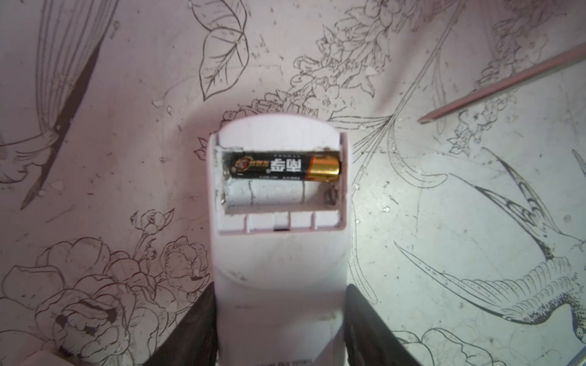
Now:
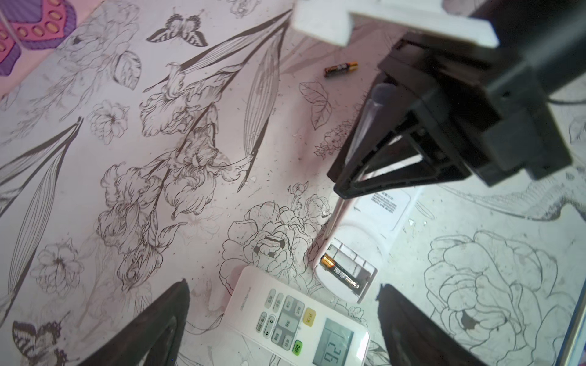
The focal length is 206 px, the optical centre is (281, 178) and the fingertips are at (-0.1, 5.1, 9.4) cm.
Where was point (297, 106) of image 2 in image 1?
[173, 28]
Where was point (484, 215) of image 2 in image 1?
[451, 306]
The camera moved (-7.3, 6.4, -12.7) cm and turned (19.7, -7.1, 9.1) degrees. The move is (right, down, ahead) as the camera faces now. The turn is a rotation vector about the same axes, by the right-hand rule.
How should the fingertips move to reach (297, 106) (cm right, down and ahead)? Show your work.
Same point in image 1: (173, 28)
Lens distortion: small
Corrected for the turn = (173, 28) rotated by (-19.7, 7.1, -9.1) degrees = (204, 135)
Parallax in x = 204 - 297 = -93 px
Pixels from centre = 204 - 281 = -77 px
Depth = (focal length * move right - pixels from centre * move ahead) / parallax = (206 * (-7.3) - (-77) * (-12.7)) / (-93) = (-1503.8 - 977.9) / (-93) = -2481.7 / (-93) = 26.7 cm
Right of the camera ≈ 2.1 cm
Down from the camera ≈ -8.7 cm
From the fingertips = (right, down, depth) - fingertips = (2.1, -8.7, 26.7) - (-0.1, 5.1, 9.4) = (2.2, -13.8, 17.3) cm
Between the fingers? no
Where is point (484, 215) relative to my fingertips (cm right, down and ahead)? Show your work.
Same point in image 1: (451, 306)
Lens distortion: small
Corrected for the turn = (451, 306) rotated by (-19.7, 7.1, -9.1) degrees = (614, 421)
Parallax in y = 421 - 215 = 206 px
Pixels from centre = 421 - 178 = 243 px
Depth = (focal length * move down - pixels from centre * move ahead) / parallax = (206 * 6.4 - 243 * (-12.7)) / 206 = (1318.4 - (-3086.1)) / 206 = 4404.5 / 206 = 21.4 cm
Right of the camera ≈ 21.2 cm
Down from the camera ≈ 3.5 cm
From the fingertips = (right, down, depth) - fingertips = (21.2, 3.5, 21.4) - (-0.1, 5.1, 9.4) = (21.3, -1.6, 12.0) cm
Between the fingers? no
